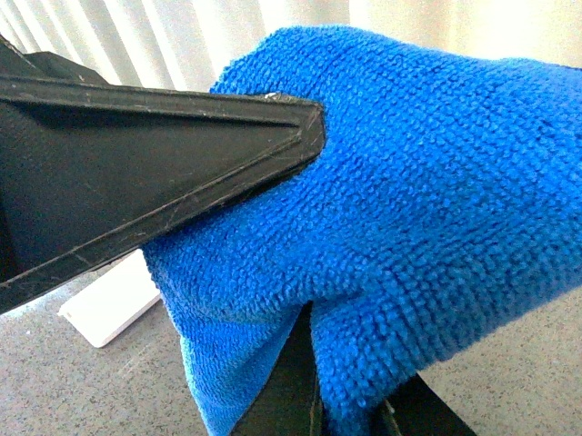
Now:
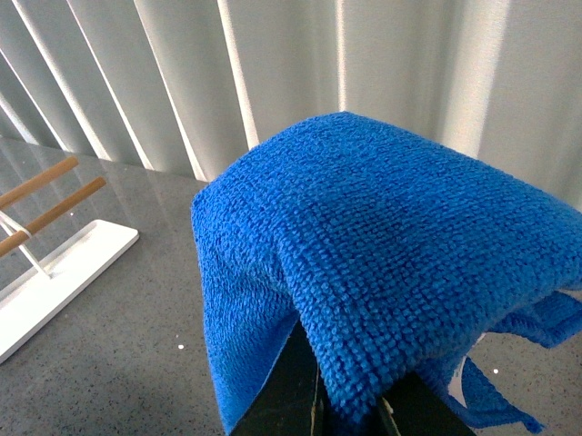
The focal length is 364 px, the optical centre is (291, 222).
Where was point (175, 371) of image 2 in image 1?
hidden
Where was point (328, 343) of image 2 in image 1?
on the gripper
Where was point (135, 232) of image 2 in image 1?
hidden
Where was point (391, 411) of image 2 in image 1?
on the gripper
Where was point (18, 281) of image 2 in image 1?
[123, 264]
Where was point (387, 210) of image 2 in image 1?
moved
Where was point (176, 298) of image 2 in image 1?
hidden
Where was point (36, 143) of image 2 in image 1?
hidden
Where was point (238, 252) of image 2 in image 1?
moved
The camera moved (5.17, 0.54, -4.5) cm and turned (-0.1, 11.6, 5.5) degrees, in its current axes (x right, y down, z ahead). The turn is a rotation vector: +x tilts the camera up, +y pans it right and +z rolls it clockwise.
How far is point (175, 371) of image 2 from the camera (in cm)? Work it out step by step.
Match in image 1: hidden, so can't triangulate
Estimated depth ~ 39.4 cm
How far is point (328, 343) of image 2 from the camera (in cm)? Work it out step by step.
Match in image 1: it moves with the camera, so can't triangulate
Estimated depth ~ 6.5 cm
